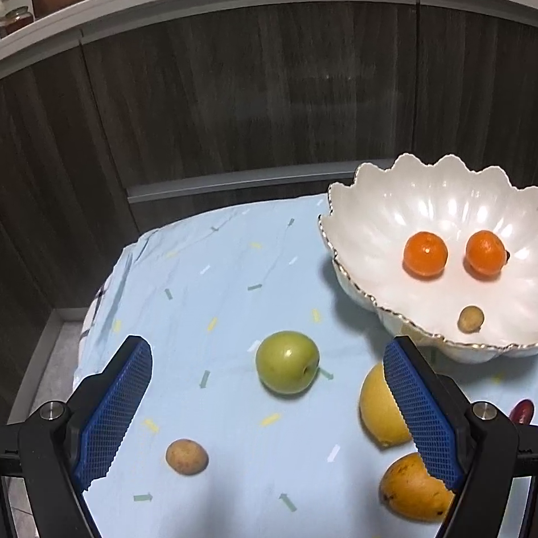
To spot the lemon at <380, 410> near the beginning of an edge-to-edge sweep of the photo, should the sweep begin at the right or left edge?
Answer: right
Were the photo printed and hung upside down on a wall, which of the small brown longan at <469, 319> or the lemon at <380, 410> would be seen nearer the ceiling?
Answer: the lemon
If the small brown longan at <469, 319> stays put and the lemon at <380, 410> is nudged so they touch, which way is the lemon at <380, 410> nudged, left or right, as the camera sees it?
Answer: right
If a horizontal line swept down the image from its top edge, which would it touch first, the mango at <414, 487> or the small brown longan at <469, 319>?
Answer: the small brown longan
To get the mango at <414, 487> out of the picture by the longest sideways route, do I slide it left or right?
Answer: left
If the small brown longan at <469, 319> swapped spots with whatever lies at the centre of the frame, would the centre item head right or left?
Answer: right
